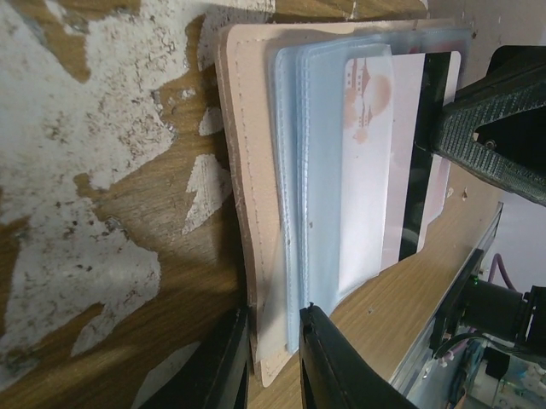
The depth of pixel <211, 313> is 88mm.
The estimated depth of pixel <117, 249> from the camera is 63mm.
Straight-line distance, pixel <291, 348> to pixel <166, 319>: 51mm.
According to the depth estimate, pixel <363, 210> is 122mm from the camera.
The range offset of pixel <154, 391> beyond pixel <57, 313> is 21mm.
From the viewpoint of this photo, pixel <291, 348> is 111mm away.
